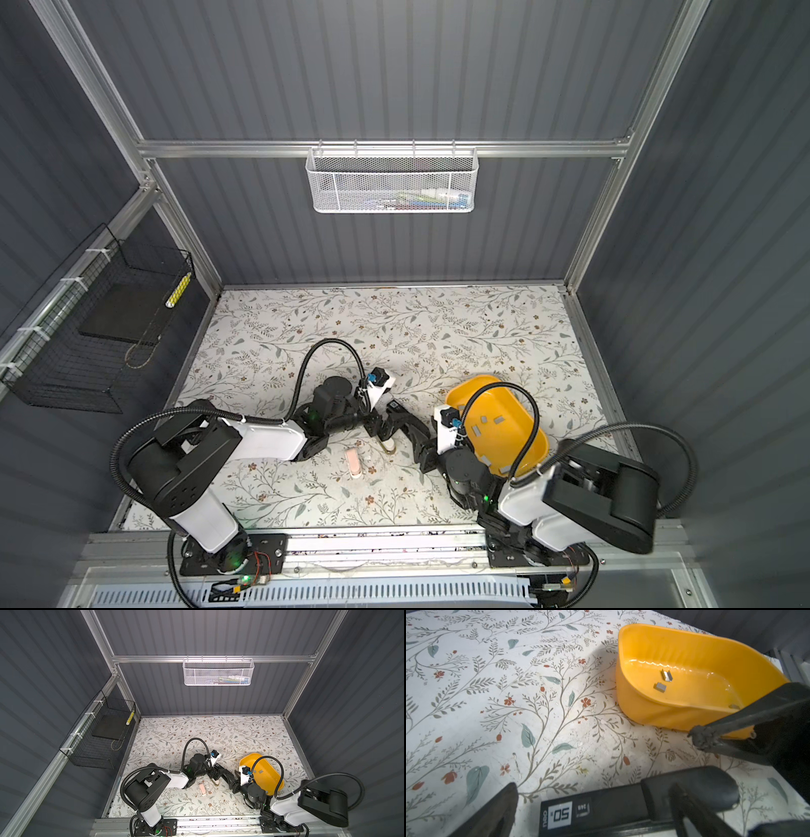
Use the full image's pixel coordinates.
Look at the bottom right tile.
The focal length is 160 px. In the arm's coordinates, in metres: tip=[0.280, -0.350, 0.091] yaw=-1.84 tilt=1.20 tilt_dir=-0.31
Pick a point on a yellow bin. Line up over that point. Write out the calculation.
Yellow bin: pixel (648, 710)
Going straight down, the gripper lands at: (586, 806)
Gap right in the image ~ 0.071 m
Gap up in the image ~ 0.090 m
Image right, in the arm's axes = (cos(yaw), sin(yaw)) = (cos(-1.84), sin(-1.84)) = (-0.266, -0.964)
Image up, in the arm's axes = (-sin(yaw), cos(yaw)) = (0.964, -0.266)
Move = gap right * image right + gap up * image up = 0.071 * (-0.266, -0.964) + 0.090 * (0.964, -0.266) = (0.068, -0.092) m
New position = tip + move = (0.280, -0.350) + (0.068, -0.092) = (0.348, -0.442) m
Length of the move = sqrt(0.068**2 + (-0.092)**2) = 0.114 m
Lined up before moving (within 0.02 m)? 0.114 >= 0.02, so no
